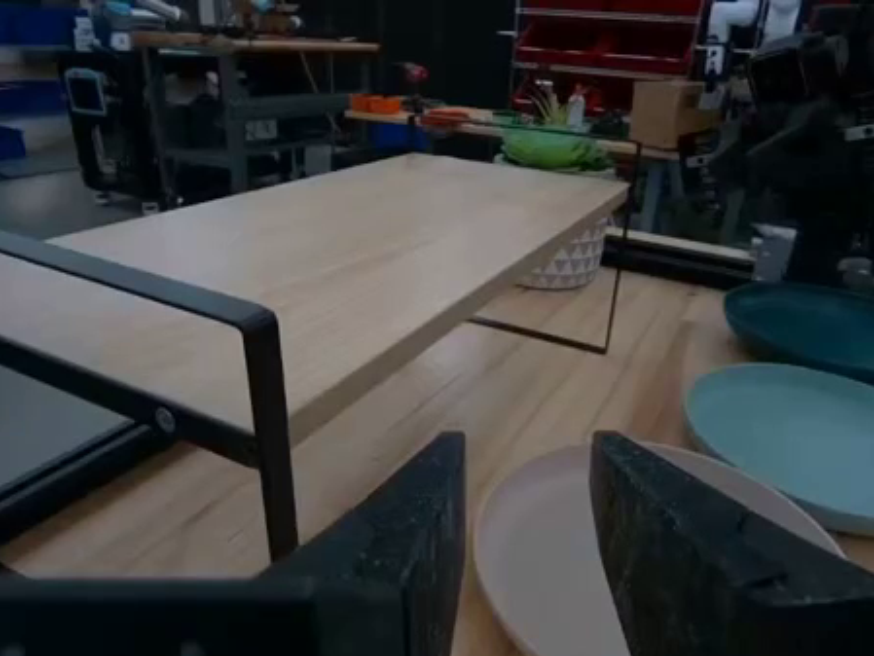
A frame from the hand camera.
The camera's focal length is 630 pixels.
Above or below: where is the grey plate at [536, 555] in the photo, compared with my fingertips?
Below.
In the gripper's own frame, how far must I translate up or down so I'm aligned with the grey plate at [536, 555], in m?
Down: 0.155 m.
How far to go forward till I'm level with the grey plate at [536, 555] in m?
0.178 m.
